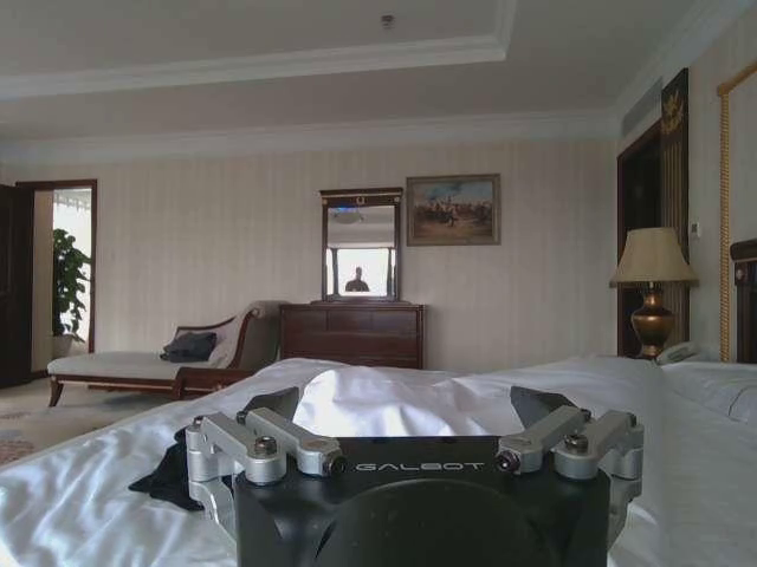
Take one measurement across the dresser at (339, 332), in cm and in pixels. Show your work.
Real size ≈ 114.3 cm
Edges: (281, 330), (422, 336)
Size in the image = √((422 - 281)² + (336 - 330)²) = 141 px
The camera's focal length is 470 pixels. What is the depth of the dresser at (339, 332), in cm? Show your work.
Distance from the camera = focal length × real size / size in the image = 470 × 114.3 / 141 = 381.0 cm
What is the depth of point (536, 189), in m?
3.922
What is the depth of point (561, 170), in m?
3.891
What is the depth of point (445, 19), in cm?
281.1
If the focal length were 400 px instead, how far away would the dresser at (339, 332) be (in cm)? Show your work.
Distance from the camera = focal length × real size / size in the image = 400 × 114.3 / 141 = 324.3 cm
